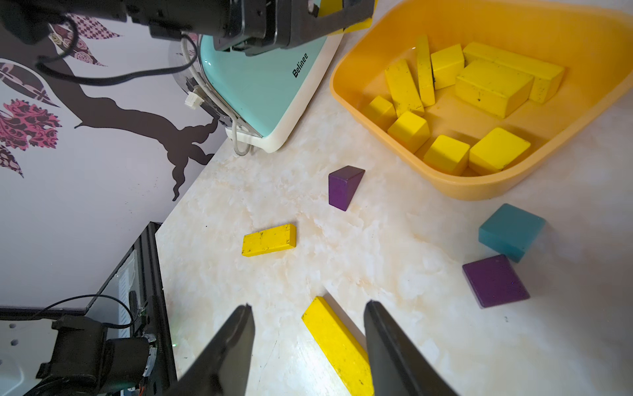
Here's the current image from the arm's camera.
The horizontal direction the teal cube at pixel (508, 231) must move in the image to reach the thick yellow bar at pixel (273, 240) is left.
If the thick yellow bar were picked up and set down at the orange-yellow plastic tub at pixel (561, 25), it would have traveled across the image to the right.
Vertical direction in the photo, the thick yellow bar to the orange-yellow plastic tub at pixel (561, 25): up.
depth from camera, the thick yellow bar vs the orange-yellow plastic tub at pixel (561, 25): farther
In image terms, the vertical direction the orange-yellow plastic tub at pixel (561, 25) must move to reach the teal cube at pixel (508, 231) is down.
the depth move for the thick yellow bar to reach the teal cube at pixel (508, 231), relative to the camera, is closer
